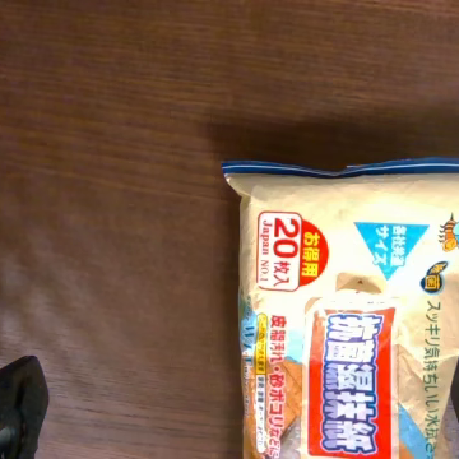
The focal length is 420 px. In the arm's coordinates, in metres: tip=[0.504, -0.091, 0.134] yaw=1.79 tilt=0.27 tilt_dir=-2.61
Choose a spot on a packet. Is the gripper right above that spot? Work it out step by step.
Packet: at (369, 236)
Spot straight below the gripper: (269, 257)
Gap right in the picture ~ 0.046 m
Gap up in the picture ~ 0.012 m
Picture right, in the arm's axes = (cos(yaw), sin(yaw)) = (cos(1.79), sin(1.79)) = (-0.217, 0.976)
Picture up, in the arm's axes = (-sin(yaw), cos(yaw)) = (-0.976, -0.217)
Move = gap right * picture right + gap up * picture up = 0.046 * (-0.217, 0.976) + 0.012 * (-0.976, -0.217) = (-0.022, 0.042) m
Target = tip + move = (0.504, -0.091) + (-0.022, 0.042) = (0.482, -0.049) m
Distance to move = sqrt((-0.022)**2 + 0.042**2) = 0.047 m
Lined up (within 0.02 m)? 0.047 >= 0.02, so no
